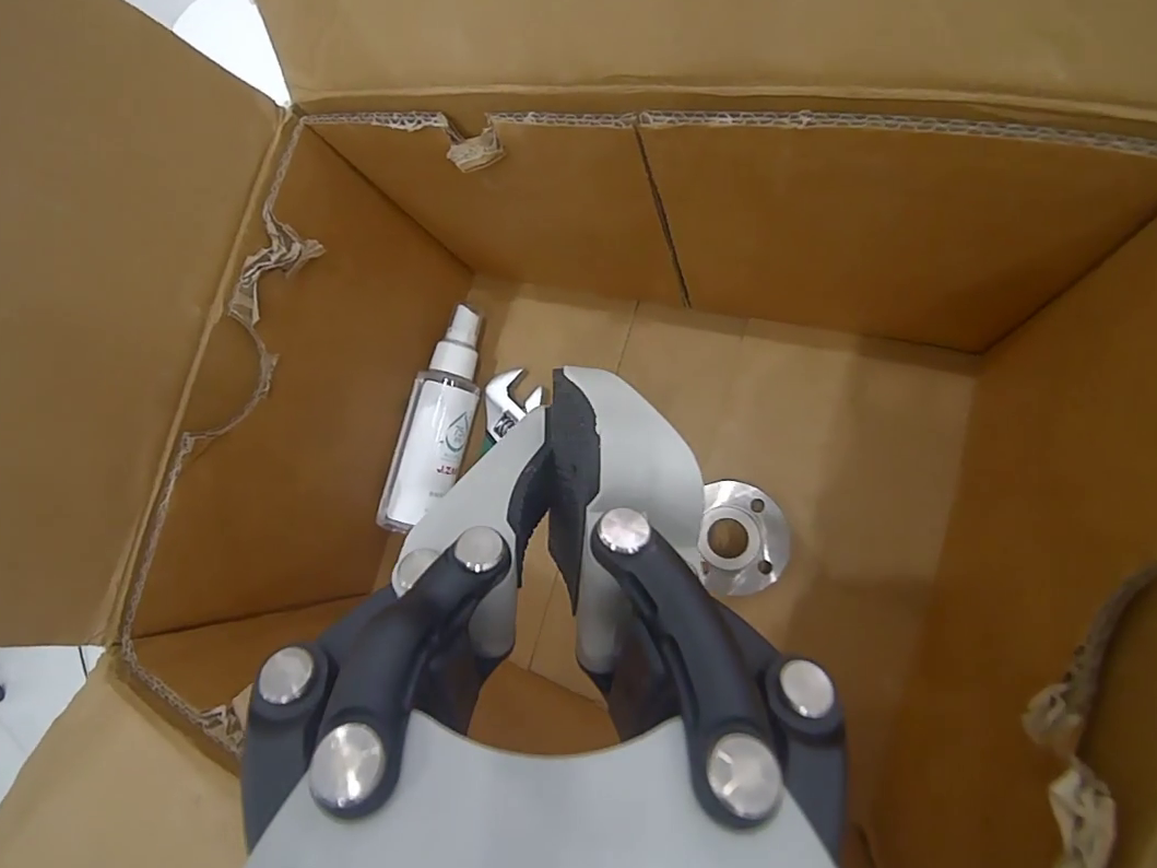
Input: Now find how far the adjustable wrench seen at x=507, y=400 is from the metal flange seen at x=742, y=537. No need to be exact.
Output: 6 inches
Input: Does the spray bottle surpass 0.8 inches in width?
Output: Yes
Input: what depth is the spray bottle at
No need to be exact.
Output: 11 inches
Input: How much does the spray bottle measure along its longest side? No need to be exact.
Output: 5 inches
